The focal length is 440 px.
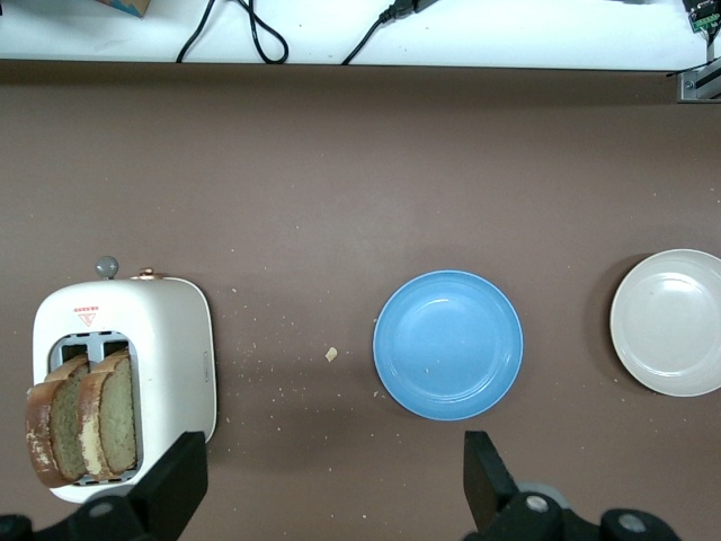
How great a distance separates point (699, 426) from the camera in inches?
23.63

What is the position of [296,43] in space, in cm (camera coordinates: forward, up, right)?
(60.6, 32.4, -9.4)

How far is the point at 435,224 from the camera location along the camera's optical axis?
1.969 ft

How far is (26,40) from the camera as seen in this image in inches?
23.34

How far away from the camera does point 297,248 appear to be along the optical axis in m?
0.596

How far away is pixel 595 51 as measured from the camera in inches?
24.27

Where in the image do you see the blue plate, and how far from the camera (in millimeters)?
(450, 344), 590 millimeters

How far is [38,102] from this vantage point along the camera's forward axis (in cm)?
59.3

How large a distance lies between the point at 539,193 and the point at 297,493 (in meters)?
0.528

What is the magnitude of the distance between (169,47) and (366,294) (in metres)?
0.436

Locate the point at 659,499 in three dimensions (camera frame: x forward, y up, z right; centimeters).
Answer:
(59.8, -31.0, 40.8)

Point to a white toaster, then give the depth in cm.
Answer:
(170,339), 45.7 cm

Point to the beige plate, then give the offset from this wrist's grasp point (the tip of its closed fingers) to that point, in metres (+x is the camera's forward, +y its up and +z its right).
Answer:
[670, 322], offset (0.432, -0.003, 0.433)

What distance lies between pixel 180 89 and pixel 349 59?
23.8cm

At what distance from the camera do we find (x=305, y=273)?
596 mm

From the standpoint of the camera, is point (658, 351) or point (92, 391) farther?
point (658, 351)

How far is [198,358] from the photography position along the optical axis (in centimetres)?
52.8

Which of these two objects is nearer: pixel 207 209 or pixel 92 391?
pixel 92 391

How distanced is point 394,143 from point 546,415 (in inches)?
16.87

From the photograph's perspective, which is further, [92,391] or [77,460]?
[77,460]
